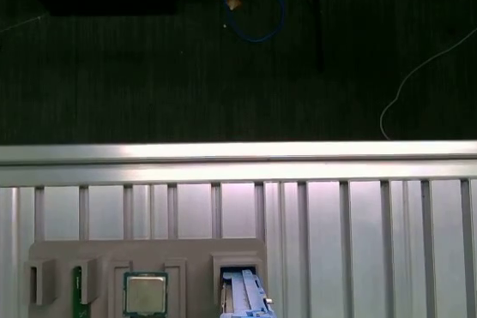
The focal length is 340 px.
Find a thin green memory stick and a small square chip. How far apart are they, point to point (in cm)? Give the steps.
Thin green memory stick: at (81, 310), depth ≈ 27.6 cm
Small square chip: at (146, 289), depth ≈ 28.3 cm
Offset across the image ≈ 5.5 cm
Depth offset = 28.3 − 27.6 = 0.7 cm
Straight-line distance = √(offset across the image² + depth offset²) = √(5.5² + 0.7²) = 5.5 cm
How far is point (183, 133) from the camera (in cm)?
112.6
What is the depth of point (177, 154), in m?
0.309
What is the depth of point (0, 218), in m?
0.299
